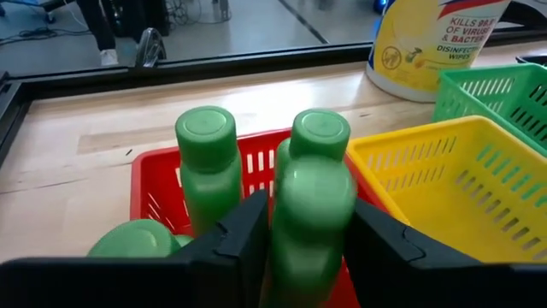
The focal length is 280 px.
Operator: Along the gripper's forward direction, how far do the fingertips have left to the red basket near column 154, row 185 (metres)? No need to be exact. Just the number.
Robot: 0.04
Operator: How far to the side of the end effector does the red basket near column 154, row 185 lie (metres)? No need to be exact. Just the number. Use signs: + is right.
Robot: -0.08
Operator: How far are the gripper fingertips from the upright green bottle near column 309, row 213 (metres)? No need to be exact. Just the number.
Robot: 0.03
